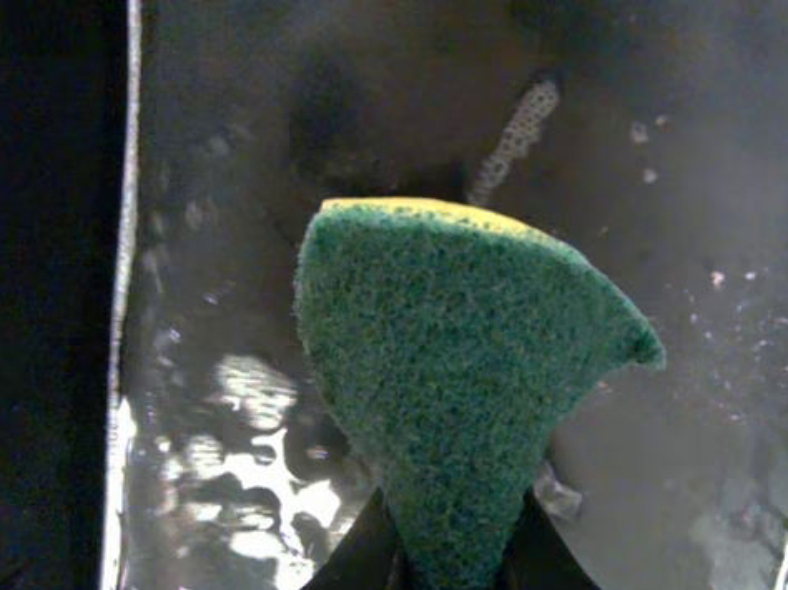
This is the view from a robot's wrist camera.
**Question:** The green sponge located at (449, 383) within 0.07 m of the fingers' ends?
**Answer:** yep

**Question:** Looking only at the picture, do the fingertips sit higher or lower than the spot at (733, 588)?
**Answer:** higher

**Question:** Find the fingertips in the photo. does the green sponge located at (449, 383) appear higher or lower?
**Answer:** higher

